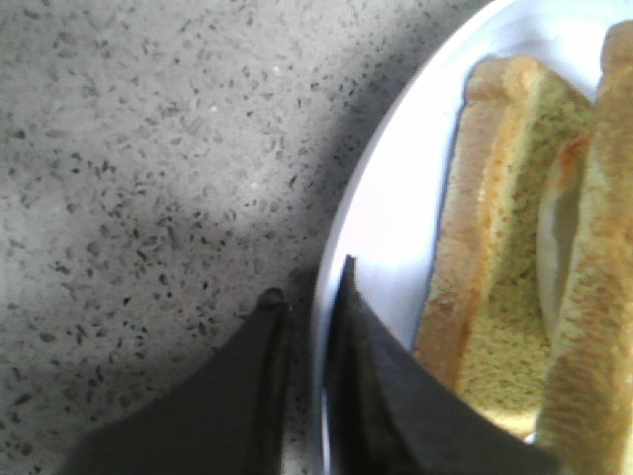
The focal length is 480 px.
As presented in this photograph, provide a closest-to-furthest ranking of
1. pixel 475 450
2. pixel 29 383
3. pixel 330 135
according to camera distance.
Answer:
pixel 475 450 < pixel 29 383 < pixel 330 135

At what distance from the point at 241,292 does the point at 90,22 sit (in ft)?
0.247

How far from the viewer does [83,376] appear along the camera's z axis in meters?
0.115

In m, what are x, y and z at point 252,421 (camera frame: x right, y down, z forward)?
(-0.008, 0.027, 0.064)

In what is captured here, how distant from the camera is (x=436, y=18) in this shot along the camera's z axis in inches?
6.26

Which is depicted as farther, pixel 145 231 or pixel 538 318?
pixel 538 318

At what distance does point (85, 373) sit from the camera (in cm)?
11.6

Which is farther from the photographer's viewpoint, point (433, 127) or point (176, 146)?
point (433, 127)

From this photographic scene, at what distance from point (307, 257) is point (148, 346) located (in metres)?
0.048

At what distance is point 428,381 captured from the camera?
0.080 metres

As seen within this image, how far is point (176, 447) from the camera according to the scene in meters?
0.058

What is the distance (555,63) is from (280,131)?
0.371 feet

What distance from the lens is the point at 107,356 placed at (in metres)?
0.117

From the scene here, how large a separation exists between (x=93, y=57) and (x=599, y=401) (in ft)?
0.449

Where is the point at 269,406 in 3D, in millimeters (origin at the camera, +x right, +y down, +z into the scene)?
(-8, 32, 81)

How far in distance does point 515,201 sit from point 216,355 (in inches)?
3.95

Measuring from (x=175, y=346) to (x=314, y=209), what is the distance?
0.173 feet

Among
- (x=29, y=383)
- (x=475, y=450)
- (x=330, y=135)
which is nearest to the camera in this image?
(x=475, y=450)

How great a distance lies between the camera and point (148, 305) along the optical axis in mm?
121

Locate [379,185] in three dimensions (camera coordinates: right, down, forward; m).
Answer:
(0.019, -0.009, 0.147)

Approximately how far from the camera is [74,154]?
11.2 centimetres

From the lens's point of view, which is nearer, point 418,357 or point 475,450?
point 475,450

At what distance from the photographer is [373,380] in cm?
7.7
